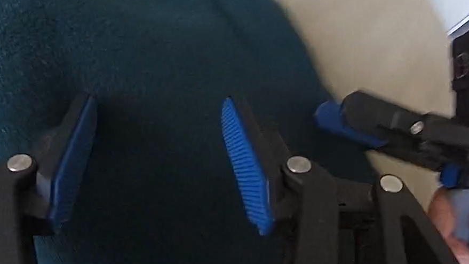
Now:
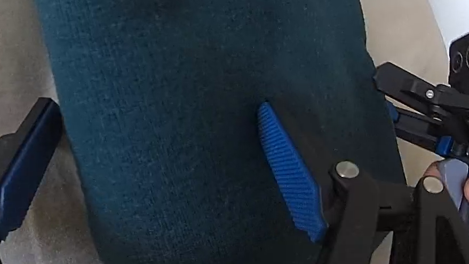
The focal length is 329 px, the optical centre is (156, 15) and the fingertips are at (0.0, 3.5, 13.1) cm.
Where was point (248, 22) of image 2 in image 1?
[158, 137]
